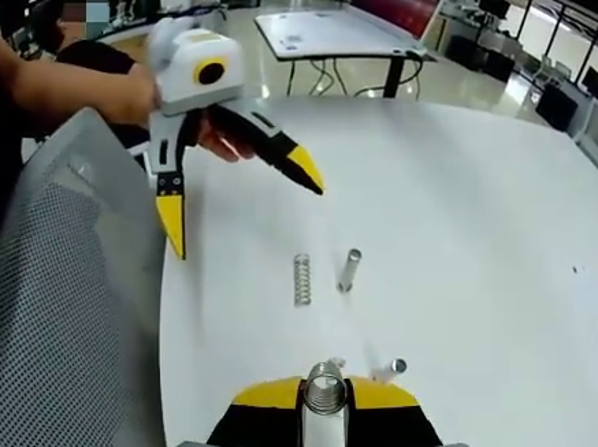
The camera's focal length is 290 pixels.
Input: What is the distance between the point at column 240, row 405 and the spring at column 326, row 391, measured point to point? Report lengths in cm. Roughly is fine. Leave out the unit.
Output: 5
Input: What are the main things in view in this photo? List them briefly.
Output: Springs, metal pins, two grippers, a table, a mesh chair
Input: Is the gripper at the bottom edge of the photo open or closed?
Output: It is closed around a metal coil.
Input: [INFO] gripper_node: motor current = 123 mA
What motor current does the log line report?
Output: 123 mA
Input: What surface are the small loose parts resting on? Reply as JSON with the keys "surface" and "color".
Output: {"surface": "table", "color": "white"}
